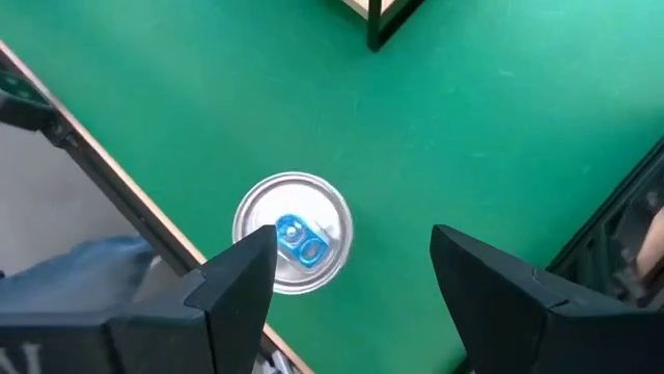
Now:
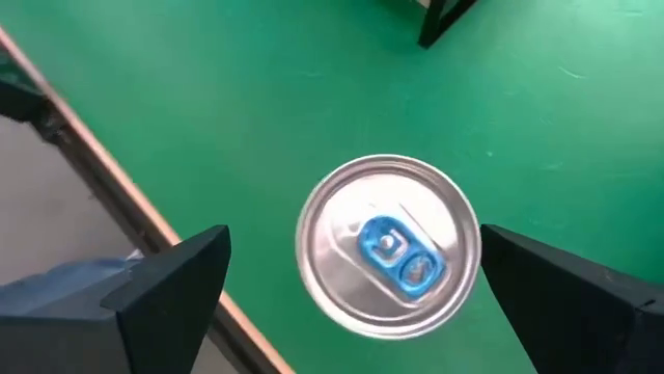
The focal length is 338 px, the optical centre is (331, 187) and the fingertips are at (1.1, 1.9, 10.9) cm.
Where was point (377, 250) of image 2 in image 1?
[285, 237]
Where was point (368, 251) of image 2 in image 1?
[278, 235]
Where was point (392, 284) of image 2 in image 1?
[295, 255]
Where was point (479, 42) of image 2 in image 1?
[421, 44]
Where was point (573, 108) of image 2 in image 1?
[502, 102]
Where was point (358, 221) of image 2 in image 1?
[272, 214]
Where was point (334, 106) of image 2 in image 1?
[295, 106]
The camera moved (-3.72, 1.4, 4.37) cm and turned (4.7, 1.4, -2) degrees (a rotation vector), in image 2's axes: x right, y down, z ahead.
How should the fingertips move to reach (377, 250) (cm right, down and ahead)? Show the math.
Match in image 1: (285, 237)
Lens distortion: small
With the camera's turn undone = (285, 237) rotated by (-4.7, -1.4, 2) degrees = (274, 264)
Shift in x = 274 − 377 = -103 px
Pixels from centre = 274 − 331 = -57 px
Depth = (focal length × move right − pixels from centre × move ahead) / shift = (338 × (-3.72) − (-57) × 4.37) / (-103) = (-1257.36 − (-249.09)) / (-103) = -1008.27 / (-103) = 9.8 cm
Right of the camera = (x − centre x) × depth / focal length = (377 − 331) × 9.8 / 338 = 1.3 cm
Down from the camera = (y − centre y) × depth / focal length = (250 − 187) × 9.8 / 338 = 1.8 cm
Offset = (right, down, depth) − fingertips = (1.3, 1.8, 9.8) − (1.1, 1.9, 10.9) = (0.2, -0.1, -1.1) cm
If I closed now, would that point be between the fingertips? yes
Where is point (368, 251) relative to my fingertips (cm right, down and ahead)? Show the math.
Match in image 1: (278, 235)
Lens distortion: small
With the camera's turn undone = (278, 235) rotated by (-4.7, -1.4, 2) degrees = (266, 262)
Shift in x = 266 − 368 = -102 px
Pixels from centre = 266 − 331 = -65 px
Depth = (focal length × move right − pixels from centre × move ahead) / shift = (338 × (-3.72) − (-65) × 4.37) / (-102) = (-1257.36 − (-284.05)) / (-102) = -973.31 / (-102) = 9.5 cm
Right of the camera = (x − centre x) × depth / focal length = (368 − 331) × 9.5 / 338 = 1.0 cm
Down from the camera = (y − centre y) × depth / focal length = (251 − 187) × 9.5 / 338 = 1.8 cm
Offset = (right, down, depth) − fingertips = (1.0, 1.8, 9.5) − (1.1, 1.9, 10.9) = (-0.1, -0.1, -1.4) cm
If I closed now, would that point be between the fingertips? yes
